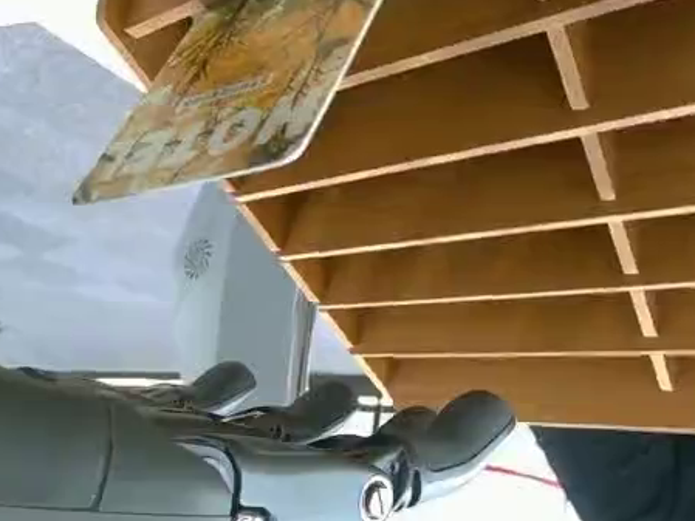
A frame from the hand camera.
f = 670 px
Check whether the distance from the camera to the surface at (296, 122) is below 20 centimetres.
yes
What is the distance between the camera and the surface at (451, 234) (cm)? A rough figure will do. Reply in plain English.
The surface at (451, 234) has a depth from the camera of 18 centimetres.
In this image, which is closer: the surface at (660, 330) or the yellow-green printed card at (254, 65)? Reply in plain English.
In this photo, of the surface at (660, 330) and the yellow-green printed card at (254, 65), the one closer to the camera is the yellow-green printed card at (254, 65).
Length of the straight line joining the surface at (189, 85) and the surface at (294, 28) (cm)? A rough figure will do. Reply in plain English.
The distance separating the surface at (189, 85) and the surface at (294, 28) is roughly 2 centimetres.
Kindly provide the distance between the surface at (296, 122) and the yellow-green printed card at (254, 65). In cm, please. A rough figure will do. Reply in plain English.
In the real scene, the surface at (296, 122) and the yellow-green printed card at (254, 65) are separated by 3 centimetres, point to point.
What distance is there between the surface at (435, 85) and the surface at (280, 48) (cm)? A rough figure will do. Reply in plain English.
The estimated distance from the surface at (280, 48) to the surface at (435, 85) is 6 centimetres.
